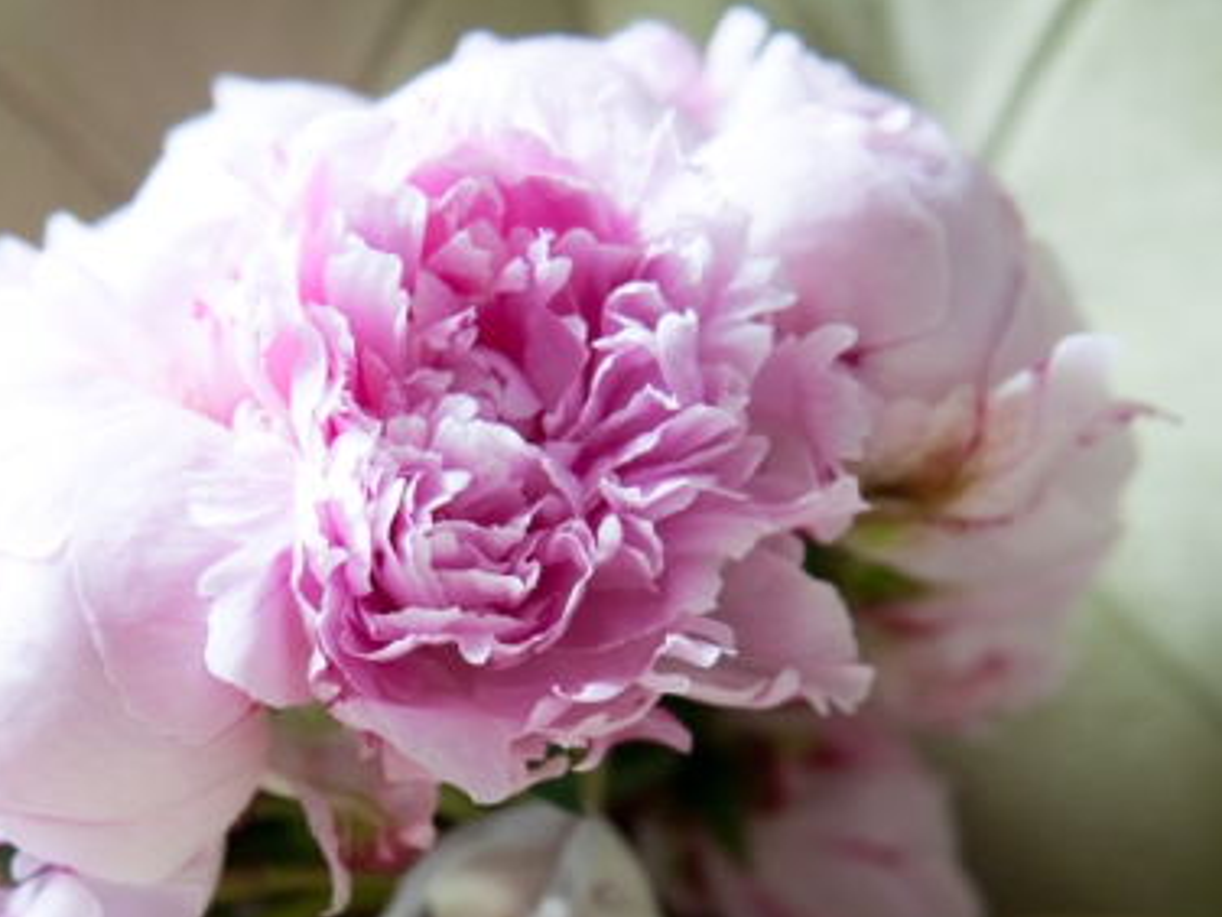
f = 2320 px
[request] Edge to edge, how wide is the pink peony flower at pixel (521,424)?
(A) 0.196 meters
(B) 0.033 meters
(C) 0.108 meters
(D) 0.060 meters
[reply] C
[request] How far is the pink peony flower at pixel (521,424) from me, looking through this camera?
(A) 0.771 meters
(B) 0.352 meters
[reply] B
